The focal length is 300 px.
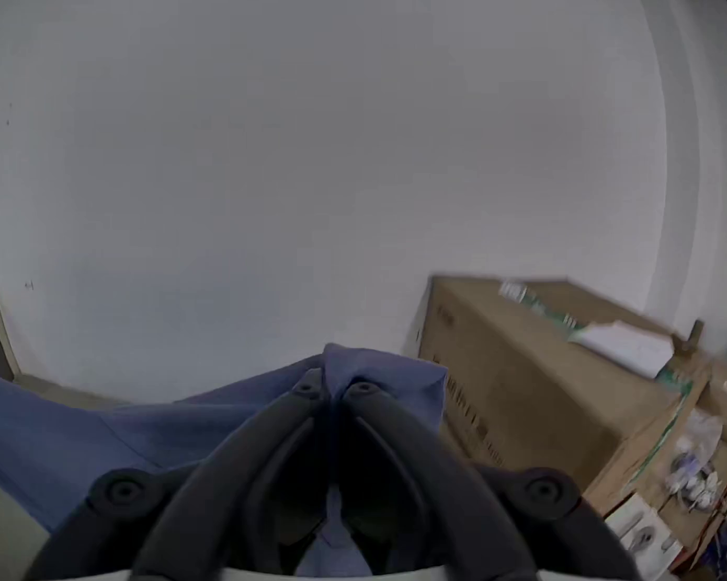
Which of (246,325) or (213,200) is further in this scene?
(246,325)

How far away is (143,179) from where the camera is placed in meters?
0.546

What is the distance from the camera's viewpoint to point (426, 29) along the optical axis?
548mm

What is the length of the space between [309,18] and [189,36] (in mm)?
301

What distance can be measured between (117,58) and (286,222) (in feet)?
2.143

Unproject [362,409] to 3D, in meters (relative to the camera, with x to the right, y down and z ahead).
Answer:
(0.000, 0.036, 0.085)

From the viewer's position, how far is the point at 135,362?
0.703 m

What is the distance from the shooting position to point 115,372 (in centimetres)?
69.8

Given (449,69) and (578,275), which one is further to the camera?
(578,275)

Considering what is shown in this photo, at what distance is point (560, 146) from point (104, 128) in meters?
1.306

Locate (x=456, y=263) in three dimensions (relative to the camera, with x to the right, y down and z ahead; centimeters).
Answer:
(25.9, -7.0, 80.2)

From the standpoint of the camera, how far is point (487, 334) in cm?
51.3

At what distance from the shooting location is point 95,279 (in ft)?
1.947

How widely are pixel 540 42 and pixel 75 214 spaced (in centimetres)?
146.7

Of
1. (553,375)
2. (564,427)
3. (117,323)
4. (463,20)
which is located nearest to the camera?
(564,427)

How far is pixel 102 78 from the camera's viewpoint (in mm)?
410

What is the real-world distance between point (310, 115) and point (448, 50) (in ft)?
1.351

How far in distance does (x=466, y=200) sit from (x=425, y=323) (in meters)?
0.342

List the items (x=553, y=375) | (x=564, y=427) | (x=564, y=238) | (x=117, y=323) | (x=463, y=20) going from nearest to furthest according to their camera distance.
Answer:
1. (x=564, y=427)
2. (x=553, y=375)
3. (x=463, y=20)
4. (x=117, y=323)
5. (x=564, y=238)

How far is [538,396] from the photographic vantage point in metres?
0.374

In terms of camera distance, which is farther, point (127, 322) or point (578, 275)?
point (578, 275)

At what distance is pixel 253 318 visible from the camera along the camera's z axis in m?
0.736

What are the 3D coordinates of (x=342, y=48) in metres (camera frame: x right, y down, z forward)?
(-0.035, -0.564, 0.537)
